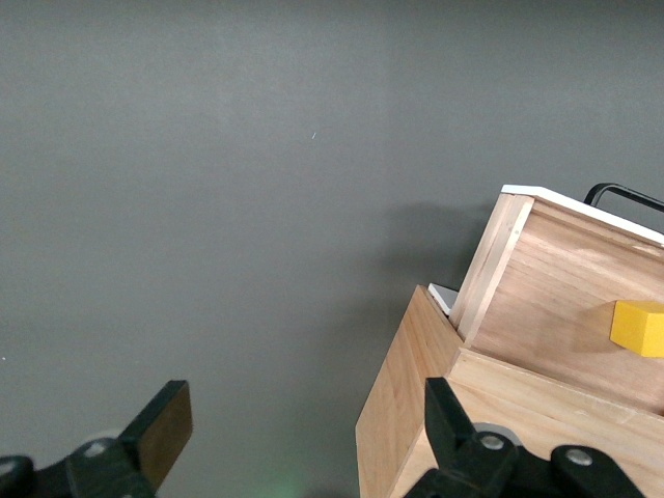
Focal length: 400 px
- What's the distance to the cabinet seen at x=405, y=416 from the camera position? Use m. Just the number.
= 0.453
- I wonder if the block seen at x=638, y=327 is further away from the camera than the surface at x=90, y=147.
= no
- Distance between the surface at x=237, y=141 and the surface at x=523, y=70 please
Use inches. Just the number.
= 15.1
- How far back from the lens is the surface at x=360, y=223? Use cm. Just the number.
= 56.3
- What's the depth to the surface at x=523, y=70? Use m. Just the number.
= 0.514
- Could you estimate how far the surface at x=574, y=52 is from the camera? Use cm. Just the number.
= 50.8
